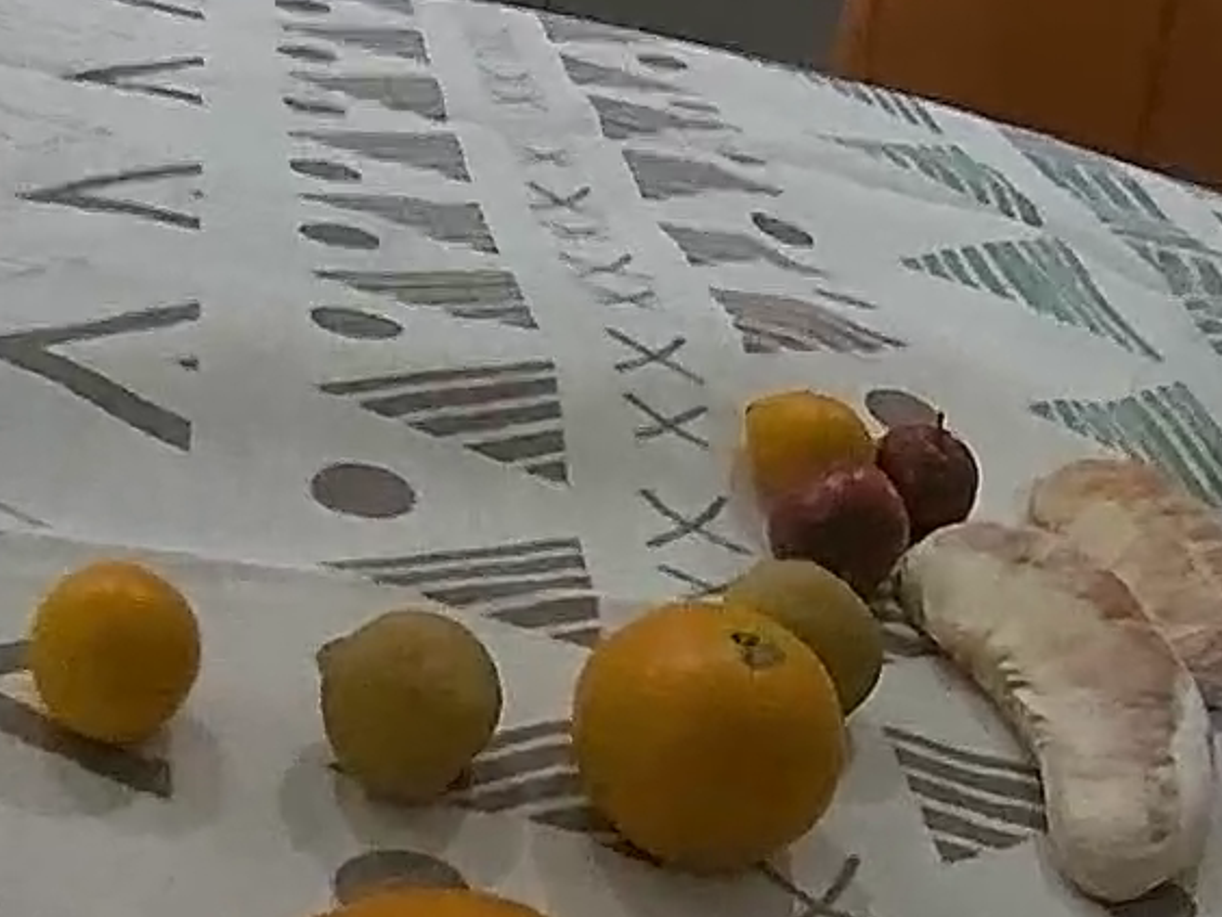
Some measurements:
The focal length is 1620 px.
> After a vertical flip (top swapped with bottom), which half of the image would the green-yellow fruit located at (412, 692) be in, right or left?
Left.
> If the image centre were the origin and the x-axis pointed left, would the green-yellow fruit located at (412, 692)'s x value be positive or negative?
Positive.
